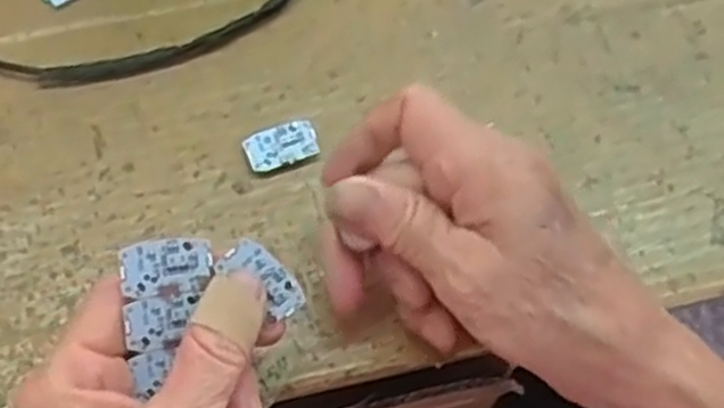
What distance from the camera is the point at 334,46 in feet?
1.267

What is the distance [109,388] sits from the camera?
0.258 meters

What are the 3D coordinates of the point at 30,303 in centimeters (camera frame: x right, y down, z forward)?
(-12.8, 3.8, 32.1)

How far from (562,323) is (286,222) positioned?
0.123 meters

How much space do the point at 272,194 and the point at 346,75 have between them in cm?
6.6

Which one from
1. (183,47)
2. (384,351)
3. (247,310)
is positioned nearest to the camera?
(247,310)

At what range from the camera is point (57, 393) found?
24.8cm

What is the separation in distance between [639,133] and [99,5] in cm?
24.4

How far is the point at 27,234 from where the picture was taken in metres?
0.332

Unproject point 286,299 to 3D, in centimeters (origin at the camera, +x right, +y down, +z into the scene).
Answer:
(-2.5, 3.1, 28.2)

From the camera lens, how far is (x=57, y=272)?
1.075ft

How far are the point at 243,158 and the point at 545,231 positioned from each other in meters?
0.138

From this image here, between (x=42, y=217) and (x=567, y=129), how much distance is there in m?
0.222

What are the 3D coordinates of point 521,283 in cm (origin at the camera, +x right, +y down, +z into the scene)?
(4.8, 2.4, 27.1)

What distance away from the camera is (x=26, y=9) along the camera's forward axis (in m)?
0.379

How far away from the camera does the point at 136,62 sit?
372 mm

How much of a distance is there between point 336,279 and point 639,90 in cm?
17.3

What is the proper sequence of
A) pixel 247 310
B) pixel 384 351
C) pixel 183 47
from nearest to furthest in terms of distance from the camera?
1. pixel 247 310
2. pixel 384 351
3. pixel 183 47

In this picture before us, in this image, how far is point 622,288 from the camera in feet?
0.918

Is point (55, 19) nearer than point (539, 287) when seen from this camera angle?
No

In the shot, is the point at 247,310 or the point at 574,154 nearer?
the point at 247,310

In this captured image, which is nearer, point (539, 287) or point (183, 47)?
point (539, 287)

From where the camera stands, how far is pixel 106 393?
0.835 ft
